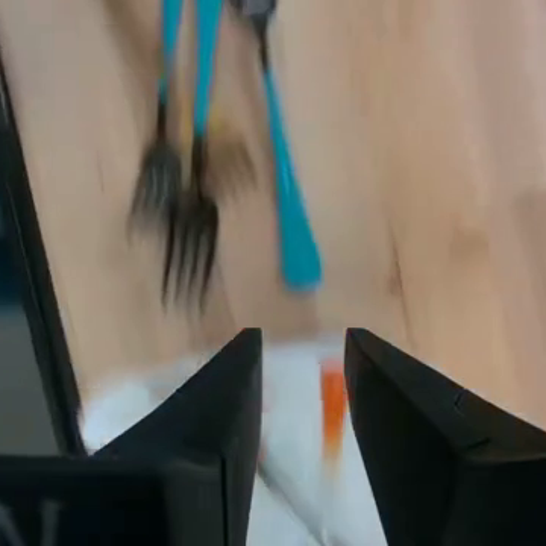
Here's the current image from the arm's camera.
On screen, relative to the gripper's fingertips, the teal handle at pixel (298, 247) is higher.
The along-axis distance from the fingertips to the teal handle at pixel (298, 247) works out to 14.8 centimeters.
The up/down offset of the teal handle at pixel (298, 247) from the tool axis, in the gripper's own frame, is 2.4 centimeters down.
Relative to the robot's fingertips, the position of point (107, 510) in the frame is lower.
